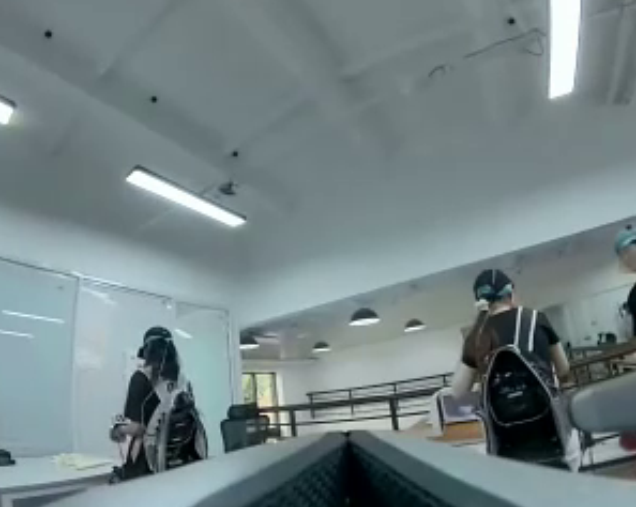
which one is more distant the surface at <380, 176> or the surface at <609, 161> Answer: the surface at <380, 176>
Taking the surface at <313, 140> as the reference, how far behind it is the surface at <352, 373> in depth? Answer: 2.16 metres
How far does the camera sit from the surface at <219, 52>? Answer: 2.23 metres
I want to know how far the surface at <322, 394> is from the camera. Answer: 5.45 metres
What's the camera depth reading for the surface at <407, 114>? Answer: 3.04 metres
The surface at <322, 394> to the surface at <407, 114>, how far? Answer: 4.69 metres
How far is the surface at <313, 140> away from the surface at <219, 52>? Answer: 1.32 metres
